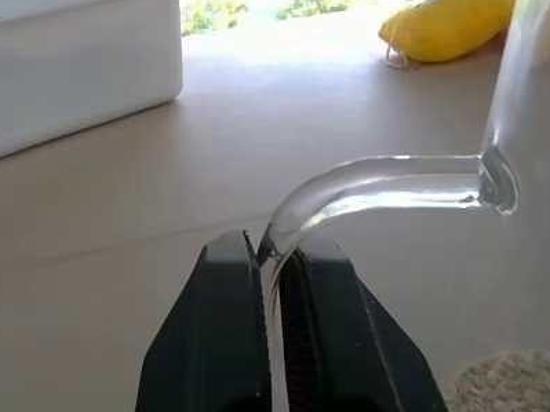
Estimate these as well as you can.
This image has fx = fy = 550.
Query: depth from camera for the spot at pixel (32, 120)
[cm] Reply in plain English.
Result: In this image, the depth of the spot at pixel (32, 120) is roughly 32.3 cm.
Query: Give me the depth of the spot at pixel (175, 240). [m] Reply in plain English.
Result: The spot at pixel (175, 240) sits 0.248 m from the camera.
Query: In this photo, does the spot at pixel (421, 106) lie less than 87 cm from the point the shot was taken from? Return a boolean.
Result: true
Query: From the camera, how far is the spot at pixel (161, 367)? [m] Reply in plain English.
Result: The spot at pixel (161, 367) has a depth from the camera of 0.065 m.
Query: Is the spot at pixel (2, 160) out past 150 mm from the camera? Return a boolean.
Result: true
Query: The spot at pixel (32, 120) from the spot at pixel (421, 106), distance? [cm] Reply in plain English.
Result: The vector from the spot at pixel (32, 120) to the spot at pixel (421, 106) has a length of 25.4 cm.
